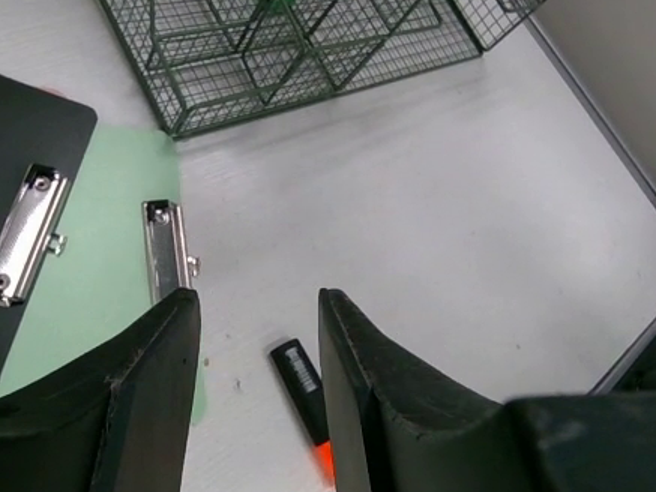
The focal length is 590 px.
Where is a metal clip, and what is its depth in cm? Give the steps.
Position in the image: (27, 237)
Edges: (2, 305), (61, 174)
Size in pixels = √((61 − 2)² + (305 − 174)²) = 144 px
Real size ≈ 9.7 cm
Depth = focal length × real size / size in pixels = 590 × 9.7 / 144 = 39.7 cm
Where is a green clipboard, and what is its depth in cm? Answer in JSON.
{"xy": [90, 293], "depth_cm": 38.8}
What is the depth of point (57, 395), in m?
0.080
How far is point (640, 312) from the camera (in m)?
0.609
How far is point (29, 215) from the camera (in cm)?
38.5
